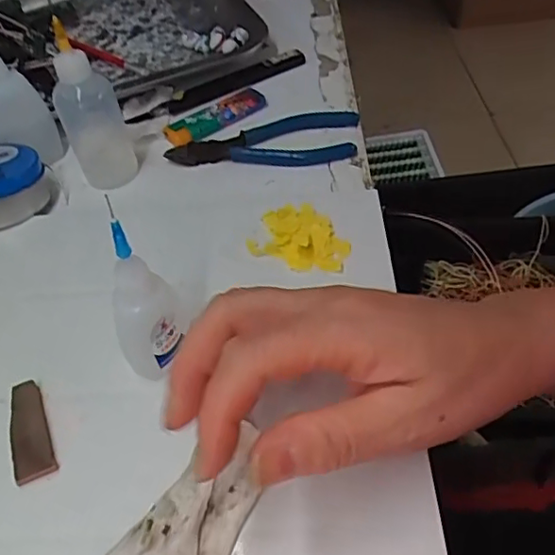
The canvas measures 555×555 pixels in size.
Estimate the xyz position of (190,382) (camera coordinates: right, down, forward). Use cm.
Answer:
(-3.2, 3.9, 21.7)

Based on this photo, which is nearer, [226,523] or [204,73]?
[226,523]

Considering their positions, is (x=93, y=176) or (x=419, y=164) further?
(x=419, y=164)

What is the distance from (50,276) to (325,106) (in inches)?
9.08

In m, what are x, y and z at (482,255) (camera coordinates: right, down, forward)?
(0.226, -0.024, 0.651)

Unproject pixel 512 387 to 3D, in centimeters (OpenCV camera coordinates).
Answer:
(8.8, 4.1, 22.0)

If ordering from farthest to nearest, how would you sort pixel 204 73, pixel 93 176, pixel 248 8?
1. pixel 248 8
2. pixel 204 73
3. pixel 93 176

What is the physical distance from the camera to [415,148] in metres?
1.042

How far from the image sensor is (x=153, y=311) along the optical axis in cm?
26.2

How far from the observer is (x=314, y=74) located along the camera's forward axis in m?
0.458

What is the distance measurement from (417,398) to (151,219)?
21.6cm

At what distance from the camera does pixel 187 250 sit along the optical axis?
0.342 meters

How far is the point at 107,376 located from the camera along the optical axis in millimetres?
289

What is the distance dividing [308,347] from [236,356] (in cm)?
2.4

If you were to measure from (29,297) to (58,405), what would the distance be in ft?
0.273

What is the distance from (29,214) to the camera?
0.375 m

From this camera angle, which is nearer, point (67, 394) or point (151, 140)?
point (67, 394)

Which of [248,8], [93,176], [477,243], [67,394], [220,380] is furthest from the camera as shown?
[477,243]

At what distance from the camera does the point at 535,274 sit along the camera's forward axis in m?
0.637

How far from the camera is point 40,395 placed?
28.4 cm

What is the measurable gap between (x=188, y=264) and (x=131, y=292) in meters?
0.082

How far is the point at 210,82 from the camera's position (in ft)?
1.481

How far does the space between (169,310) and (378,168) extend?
0.820 m
